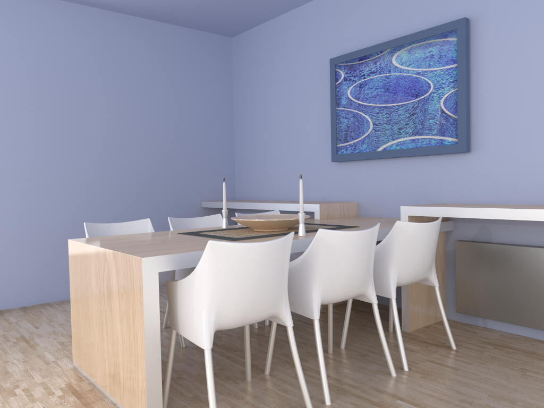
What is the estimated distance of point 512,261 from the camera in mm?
2971

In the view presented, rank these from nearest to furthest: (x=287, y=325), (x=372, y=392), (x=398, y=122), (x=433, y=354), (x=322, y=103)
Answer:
(x=287, y=325), (x=372, y=392), (x=433, y=354), (x=398, y=122), (x=322, y=103)

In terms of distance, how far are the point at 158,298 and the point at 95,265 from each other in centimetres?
56

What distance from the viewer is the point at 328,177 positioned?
14.1 ft

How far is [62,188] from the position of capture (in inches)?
167

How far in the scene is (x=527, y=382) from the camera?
232 cm

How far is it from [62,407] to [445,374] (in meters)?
1.88

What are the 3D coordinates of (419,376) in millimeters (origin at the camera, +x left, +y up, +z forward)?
(-755, -886, 2414)

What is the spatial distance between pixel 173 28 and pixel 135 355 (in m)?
3.87

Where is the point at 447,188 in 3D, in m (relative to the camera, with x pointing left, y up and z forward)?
(-1.26, 0.11, 3.38)

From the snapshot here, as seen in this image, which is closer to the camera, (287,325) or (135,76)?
(287,325)

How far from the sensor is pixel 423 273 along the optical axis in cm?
272

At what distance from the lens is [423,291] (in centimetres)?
324

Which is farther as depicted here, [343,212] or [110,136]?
[110,136]

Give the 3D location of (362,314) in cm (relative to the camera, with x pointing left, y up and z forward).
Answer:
(-69, -84, 358)

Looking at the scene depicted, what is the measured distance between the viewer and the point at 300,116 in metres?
4.54

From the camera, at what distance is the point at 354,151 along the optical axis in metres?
3.95

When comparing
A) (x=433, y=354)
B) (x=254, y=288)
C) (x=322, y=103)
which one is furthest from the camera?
(x=322, y=103)

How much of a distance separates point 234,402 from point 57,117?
3.17 m

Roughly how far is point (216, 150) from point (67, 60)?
173cm

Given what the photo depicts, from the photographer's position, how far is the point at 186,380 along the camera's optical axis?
2439 millimetres

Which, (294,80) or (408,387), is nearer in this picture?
(408,387)

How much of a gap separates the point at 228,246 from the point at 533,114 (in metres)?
2.21
